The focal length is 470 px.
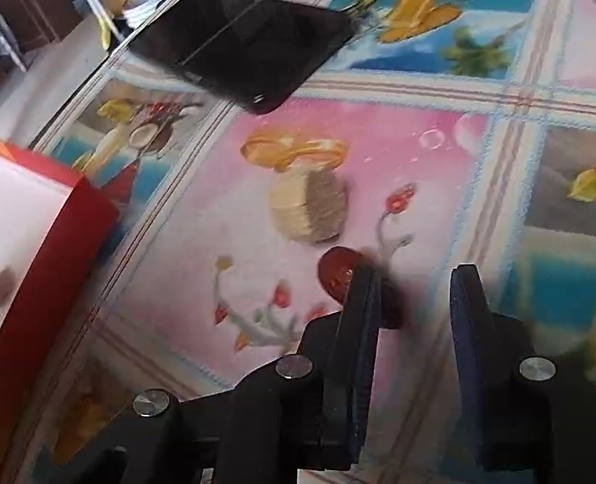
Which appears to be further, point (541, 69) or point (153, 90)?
point (153, 90)

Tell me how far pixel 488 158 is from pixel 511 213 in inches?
1.00

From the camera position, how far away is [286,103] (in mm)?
219

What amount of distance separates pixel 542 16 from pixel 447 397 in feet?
0.590

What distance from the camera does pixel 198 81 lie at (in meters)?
0.246

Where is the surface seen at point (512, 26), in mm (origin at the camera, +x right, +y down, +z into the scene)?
(99, -101, 187)

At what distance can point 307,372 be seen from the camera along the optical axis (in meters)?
0.085

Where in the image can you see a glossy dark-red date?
(342, 269)

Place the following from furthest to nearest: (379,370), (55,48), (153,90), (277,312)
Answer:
1. (55,48)
2. (153,90)
3. (277,312)
4. (379,370)

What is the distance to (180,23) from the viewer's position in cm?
29.3

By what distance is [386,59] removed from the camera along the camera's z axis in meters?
0.208

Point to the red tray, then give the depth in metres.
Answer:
(39, 265), 0.184 metres

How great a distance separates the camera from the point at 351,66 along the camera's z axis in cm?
21.5

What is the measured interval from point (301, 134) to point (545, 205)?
109 mm

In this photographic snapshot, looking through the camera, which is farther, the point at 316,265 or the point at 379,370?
the point at 316,265

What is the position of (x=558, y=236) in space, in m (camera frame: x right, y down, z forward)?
(0.080, 0.000, 0.130)

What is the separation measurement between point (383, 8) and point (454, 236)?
0.155 metres

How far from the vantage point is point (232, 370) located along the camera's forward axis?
0.156 m

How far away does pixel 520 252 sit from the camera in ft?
0.438
